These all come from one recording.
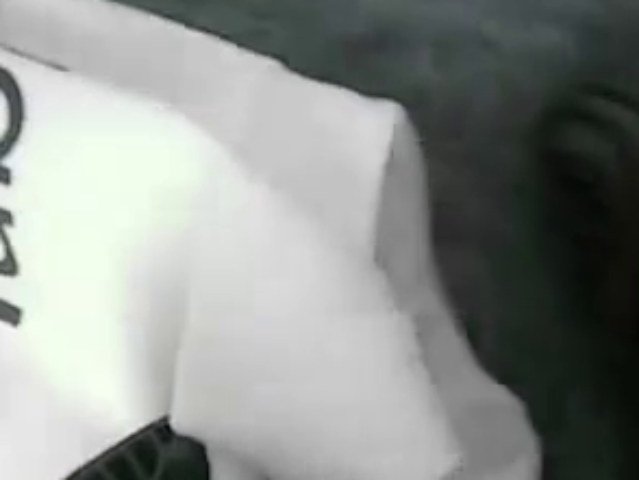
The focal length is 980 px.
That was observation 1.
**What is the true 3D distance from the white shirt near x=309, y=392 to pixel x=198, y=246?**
Approx. 2.0 cm.

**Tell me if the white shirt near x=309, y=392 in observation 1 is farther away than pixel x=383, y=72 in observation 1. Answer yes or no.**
No.

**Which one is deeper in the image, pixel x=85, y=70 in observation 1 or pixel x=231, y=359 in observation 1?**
Pixel x=85, y=70 in observation 1.

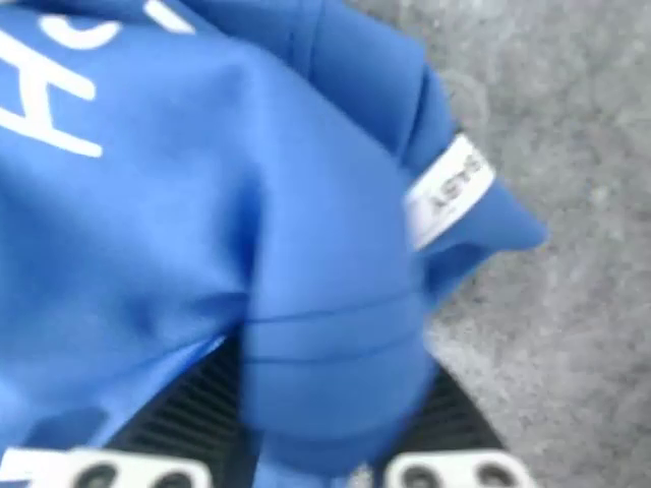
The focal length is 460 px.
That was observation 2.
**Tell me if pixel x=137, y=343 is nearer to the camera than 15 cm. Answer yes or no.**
Yes.

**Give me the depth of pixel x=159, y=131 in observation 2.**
Approx. 9.8 cm.

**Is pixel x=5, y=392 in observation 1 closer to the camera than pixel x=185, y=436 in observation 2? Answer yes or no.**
No.

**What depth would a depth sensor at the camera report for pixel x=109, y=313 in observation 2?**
Approx. 11.4 cm.

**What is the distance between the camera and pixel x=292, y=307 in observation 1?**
Approx. 10.5 cm.

